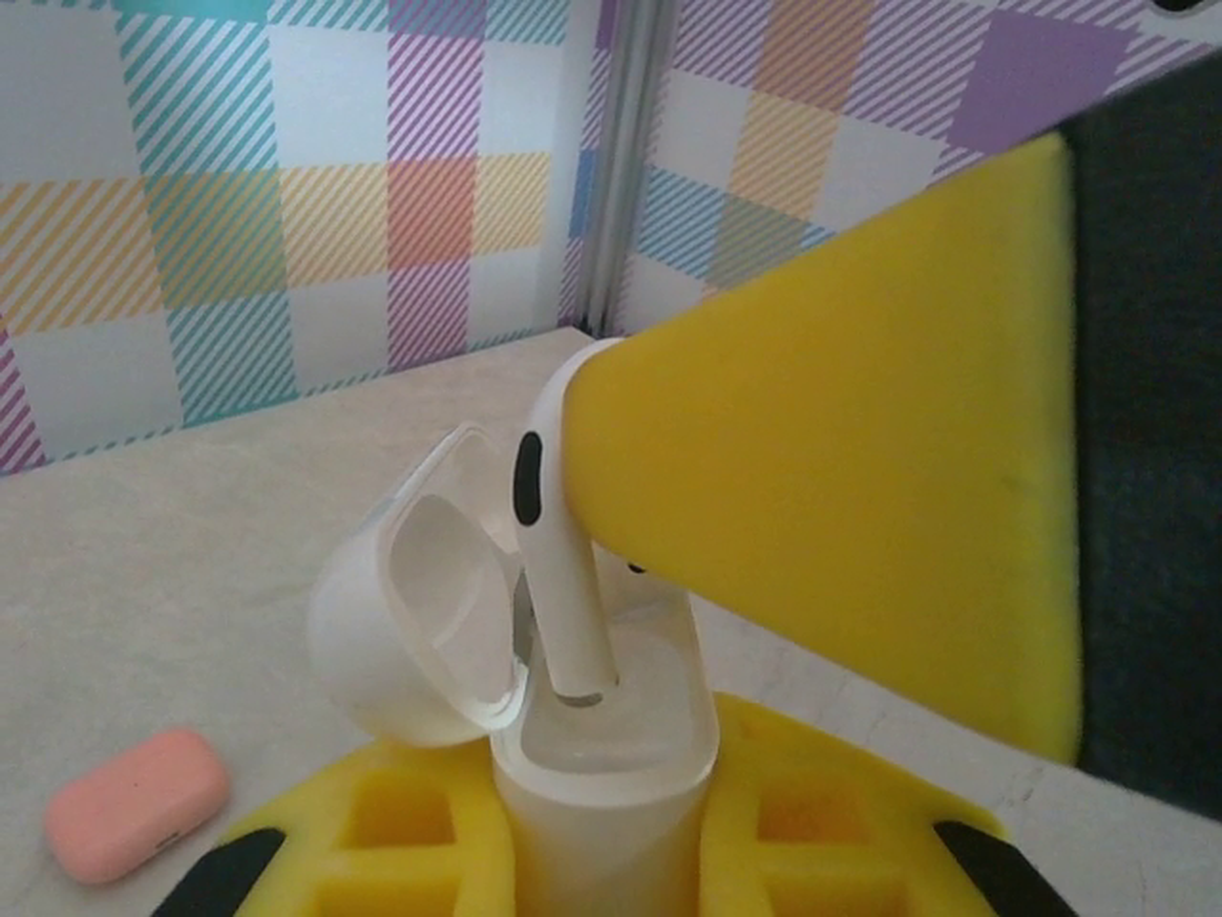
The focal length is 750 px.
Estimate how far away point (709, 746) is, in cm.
6.7
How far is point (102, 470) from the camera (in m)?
0.476
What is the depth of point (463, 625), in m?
0.070
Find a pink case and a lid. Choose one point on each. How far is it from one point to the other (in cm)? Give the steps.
Pink case: at (121, 812), depth: about 28.5 cm
Lid: at (392, 591), depth: about 5.9 cm
Offset in the image plane: about 20.9 cm
Depth offset = 28.5 - 5.9 = 22.6 cm
Total distance = sqrt(offset in the image plane^2 + depth offset^2) = sqrt(20.9^2 + 22.6^2) = 30.8 cm
